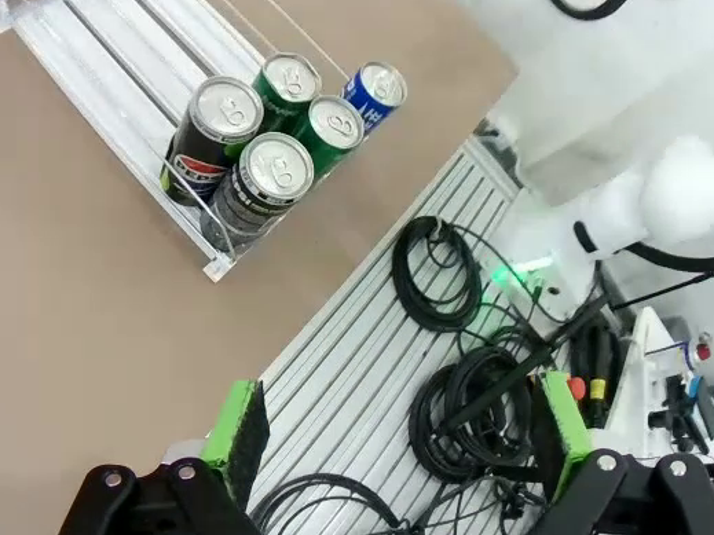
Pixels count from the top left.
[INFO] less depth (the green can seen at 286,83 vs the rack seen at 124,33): the green can
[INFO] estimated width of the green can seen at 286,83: 2 inches
